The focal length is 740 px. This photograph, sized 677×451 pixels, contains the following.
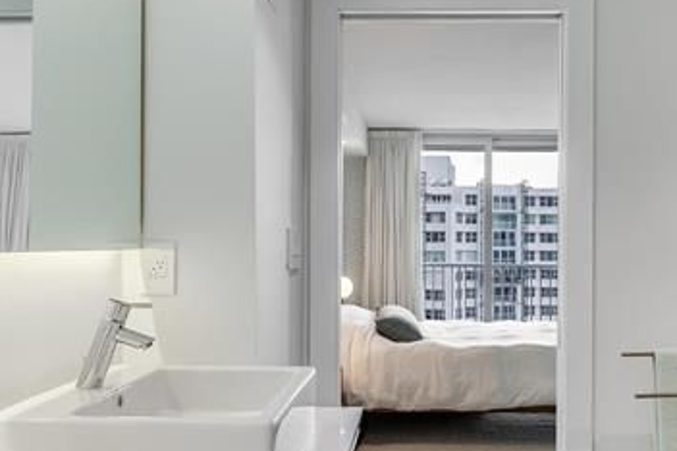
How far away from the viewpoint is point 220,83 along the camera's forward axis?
77.4 inches

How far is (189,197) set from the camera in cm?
198

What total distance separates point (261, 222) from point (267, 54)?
1.56 feet

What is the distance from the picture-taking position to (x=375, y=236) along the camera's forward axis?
272 inches

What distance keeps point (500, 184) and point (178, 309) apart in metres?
5.34

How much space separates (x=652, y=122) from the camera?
261 centimetres

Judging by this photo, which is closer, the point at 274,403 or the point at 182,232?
the point at 274,403

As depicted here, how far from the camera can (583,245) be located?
8.56 feet

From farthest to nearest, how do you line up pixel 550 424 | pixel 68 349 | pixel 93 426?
1. pixel 550 424
2. pixel 68 349
3. pixel 93 426

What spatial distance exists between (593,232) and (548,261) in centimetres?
428

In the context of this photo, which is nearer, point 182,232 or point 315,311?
point 182,232

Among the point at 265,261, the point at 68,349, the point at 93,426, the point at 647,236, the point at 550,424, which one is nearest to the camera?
the point at 93,426

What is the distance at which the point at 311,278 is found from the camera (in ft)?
8.87

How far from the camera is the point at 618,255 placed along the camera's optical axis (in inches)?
103

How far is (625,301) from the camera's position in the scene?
102 inches

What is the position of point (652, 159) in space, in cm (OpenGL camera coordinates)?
(114, 24, -261)

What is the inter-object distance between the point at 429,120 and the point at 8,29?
5.28 m

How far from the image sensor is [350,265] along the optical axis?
686cm

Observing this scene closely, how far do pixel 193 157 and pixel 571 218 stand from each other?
1379 millimetres

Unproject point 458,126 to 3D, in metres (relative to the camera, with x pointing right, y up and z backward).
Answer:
(1.10, 0.89, -6.70)

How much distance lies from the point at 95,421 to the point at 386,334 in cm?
363

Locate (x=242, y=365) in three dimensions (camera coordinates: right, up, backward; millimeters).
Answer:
(-246, -367, -1940)

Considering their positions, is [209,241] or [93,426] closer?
[93,426]
